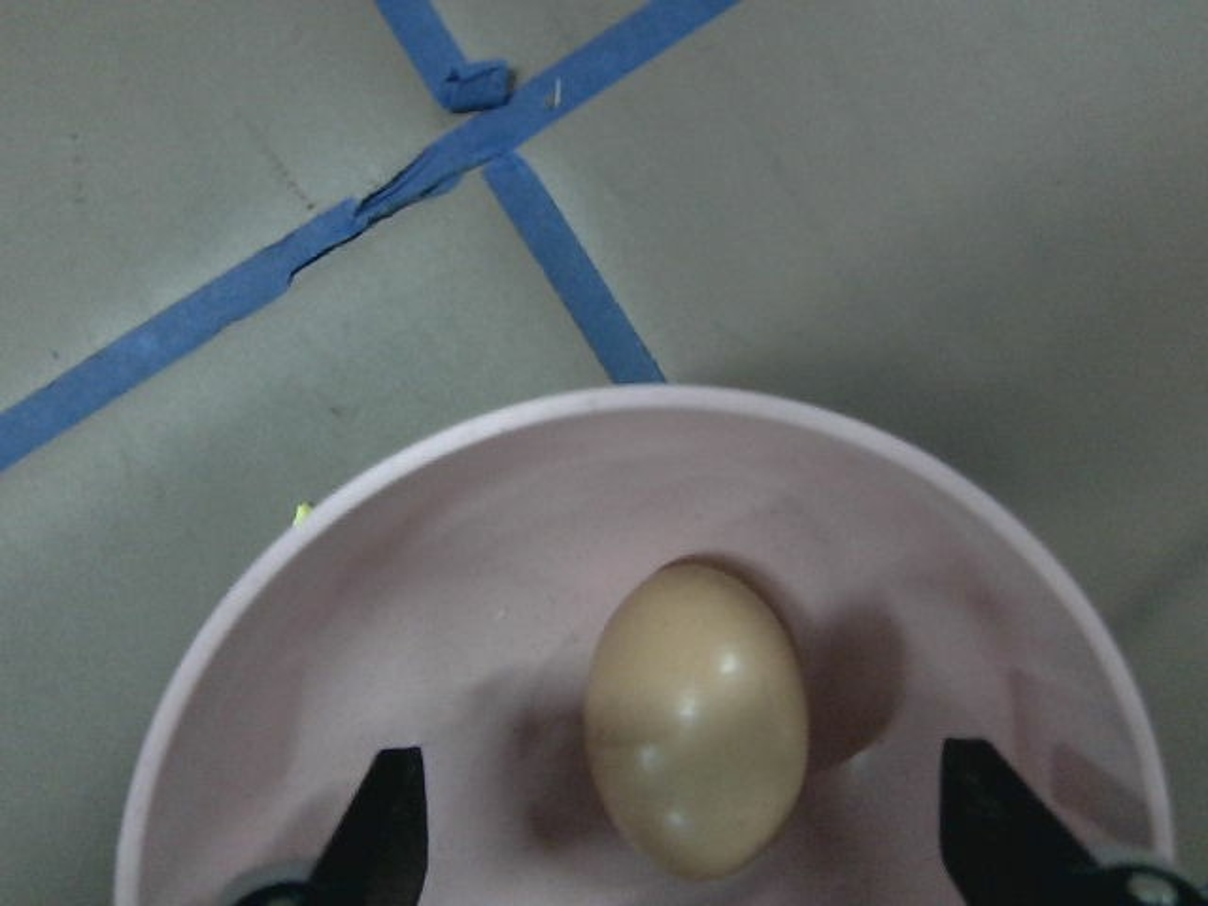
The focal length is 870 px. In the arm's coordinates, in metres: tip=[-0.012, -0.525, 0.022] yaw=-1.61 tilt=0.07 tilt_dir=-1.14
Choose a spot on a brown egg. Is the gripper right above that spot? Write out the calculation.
Brown egg: at (697, 718)
Spot straight below the gripper: (676, 769)
Error right in the picture ≈ 0.004 m
Error up in the picture ≈ 0.011 m
Picture right, in the arm's axes = (cos(yaw), sin(yaw)) = (cos(-1.61), sin(-1.61)) = (-0.039, -0.999)
Picture up, in the arm's axes = (-sin(yaw), cos(yaw)) = (0.999, -0.039)
Move = error right · picture right + error up · picture up = 0.004 · (-0.039, -0.999) + 0.011 · (0.999, -0.039) = (0.011, -0.004) m
New position = tip + move = (-0.012, -0.525) + (0.011, -0.004) = (-0.001, -0.529) m
Length of the move = √(0.011² + (-0.004)²) = 0.012 m
Lined up (within 0.02 m)? 0.012 < 0.02, so yes
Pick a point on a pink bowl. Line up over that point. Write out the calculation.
Pink bowl: at (472, 565)
Spot straight below the gripper: (676, 769)
Error right in the picture ≈ -0.037 m
Error up in the picture ≈ 0.036 m
Picture right, in the arm's axes = (cos(yaw), sin(yaw)) = (cos(-1.61), sin(-1.61)) = (-0.039, -0.999)
Picture up, in the arm's axes = (-sin(yaw), cos(yaw)) = (0.999, -0.039)
Move = error right · picture right + error up · picture up = -0.037 · (-0.039, -0.999) + 0.036 · (0.999, -0.039) = (0.037, 0.036) m
New position = tip + move = (-0.012, -0.525) + (0.037, 0.036) = (0.025, -0.489) m
Length of the move = √(0.037² + 0.036²) = 0.052 m
Lined up to begin with (within 0.02 m)? 0.052 ≥ 0.02, so no
